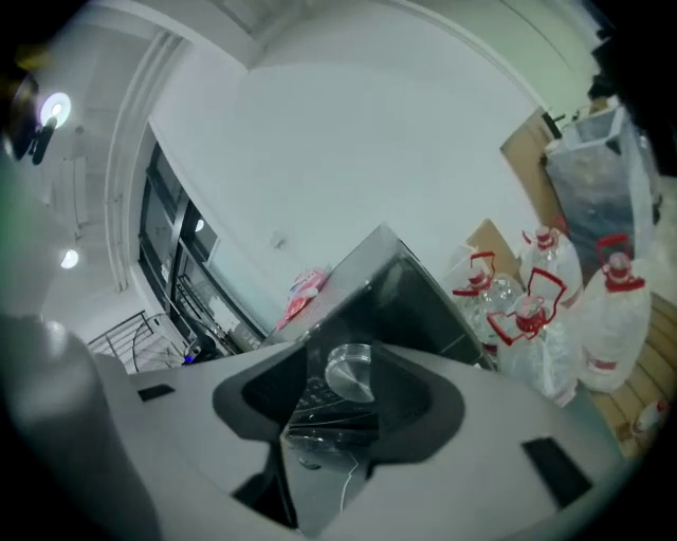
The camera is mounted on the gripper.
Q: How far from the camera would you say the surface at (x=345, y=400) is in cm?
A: ~13.9cm
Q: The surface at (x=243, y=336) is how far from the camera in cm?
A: ~178.9cm
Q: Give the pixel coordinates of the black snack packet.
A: Black snack packet not found
